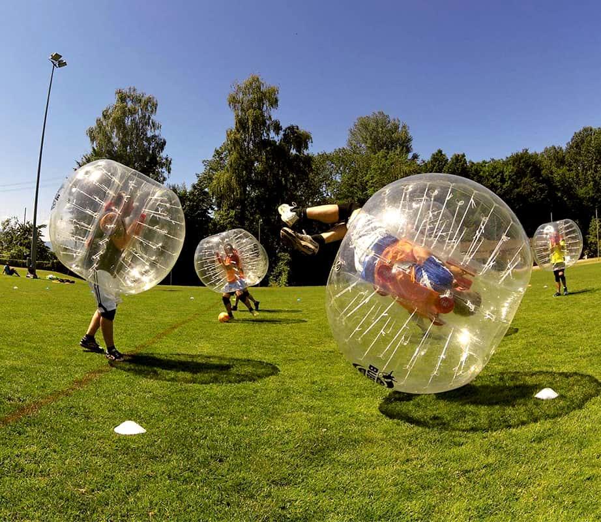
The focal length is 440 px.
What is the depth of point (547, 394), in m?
4.855
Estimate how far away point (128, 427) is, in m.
4.109
